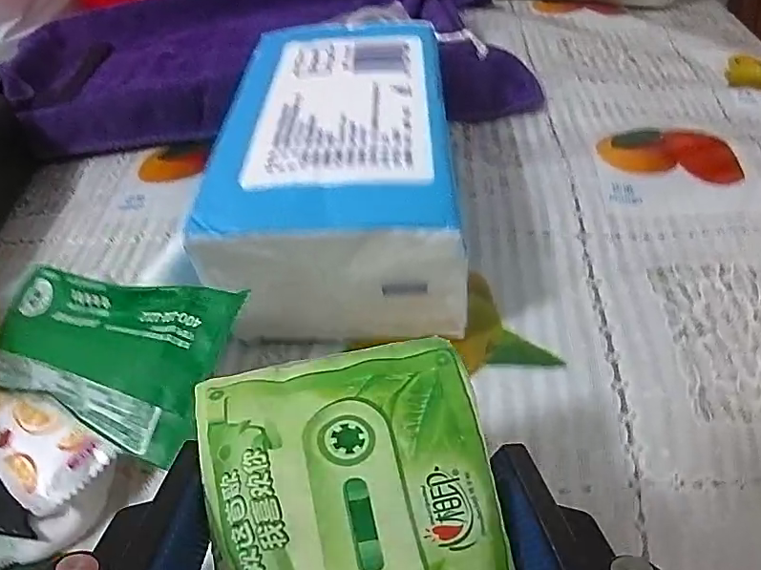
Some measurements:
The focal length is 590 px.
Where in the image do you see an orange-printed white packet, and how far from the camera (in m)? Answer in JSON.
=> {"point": [37, 453], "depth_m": 0.171}
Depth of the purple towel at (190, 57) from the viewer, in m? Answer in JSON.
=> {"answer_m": 0.406}
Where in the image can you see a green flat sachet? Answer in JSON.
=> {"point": [109, 344]}
